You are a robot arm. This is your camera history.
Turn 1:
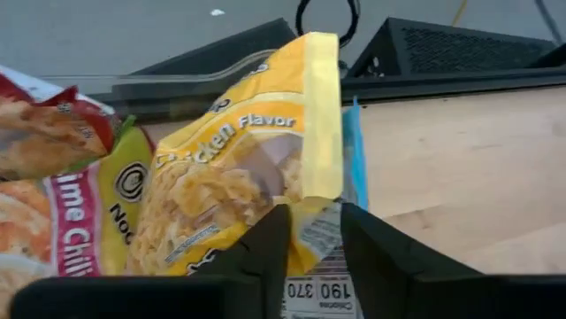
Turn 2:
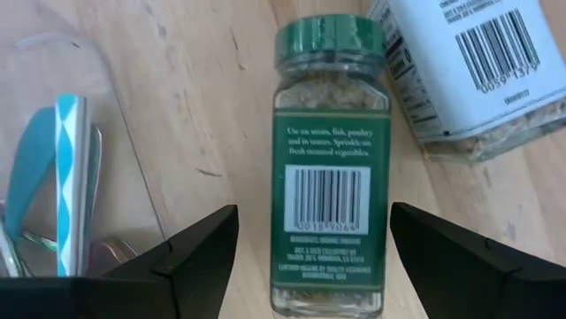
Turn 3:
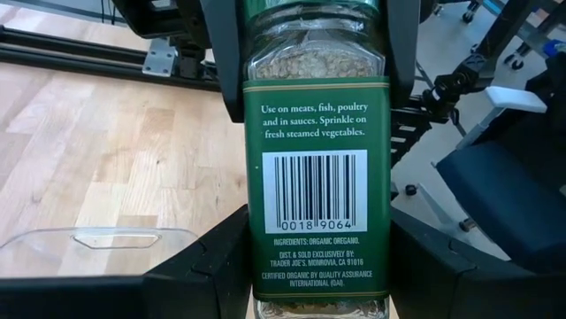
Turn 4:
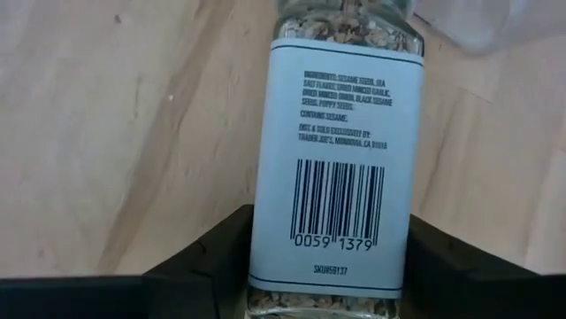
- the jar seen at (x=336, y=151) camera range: 7 cm
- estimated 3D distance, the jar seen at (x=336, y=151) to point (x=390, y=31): 4 cm
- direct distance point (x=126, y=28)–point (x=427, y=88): 12 cm
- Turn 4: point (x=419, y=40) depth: 8 cm
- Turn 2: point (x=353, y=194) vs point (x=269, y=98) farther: point (x=269, y=98)
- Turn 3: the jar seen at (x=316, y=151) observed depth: 8 cm
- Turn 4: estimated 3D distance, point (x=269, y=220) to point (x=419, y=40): 6 cm
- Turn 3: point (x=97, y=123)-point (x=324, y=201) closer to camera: point (x=324, y=201)
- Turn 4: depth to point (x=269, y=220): 7 cm
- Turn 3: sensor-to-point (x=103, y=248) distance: 35 cm
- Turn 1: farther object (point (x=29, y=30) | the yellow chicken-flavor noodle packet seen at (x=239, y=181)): point (x=29, y=30)
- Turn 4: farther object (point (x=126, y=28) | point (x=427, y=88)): point (x=427, y=88)
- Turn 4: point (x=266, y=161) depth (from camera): 8 cm
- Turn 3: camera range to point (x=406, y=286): 8 cm
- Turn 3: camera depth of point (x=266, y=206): 8 cm
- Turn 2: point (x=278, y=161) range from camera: 10 cm
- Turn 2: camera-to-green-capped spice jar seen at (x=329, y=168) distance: 10 cm
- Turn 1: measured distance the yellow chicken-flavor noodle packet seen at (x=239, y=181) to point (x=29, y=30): 142 cm
